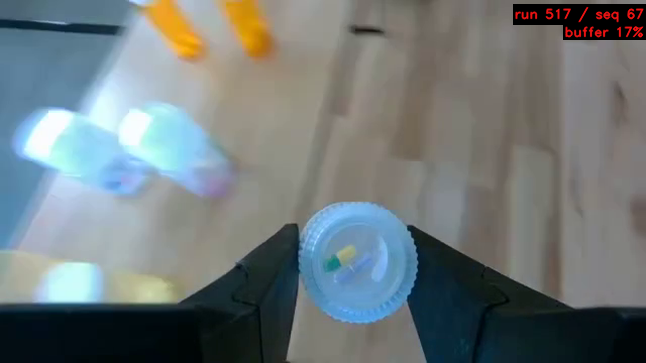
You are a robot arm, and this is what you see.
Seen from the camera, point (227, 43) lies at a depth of 0.258 m.
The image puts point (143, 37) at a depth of 0.280 m.
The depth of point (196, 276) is 0.194 m.
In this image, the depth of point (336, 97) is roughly 0.398 m.
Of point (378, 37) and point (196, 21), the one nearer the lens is point (196, 21).
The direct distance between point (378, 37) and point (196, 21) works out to 0.233 m.
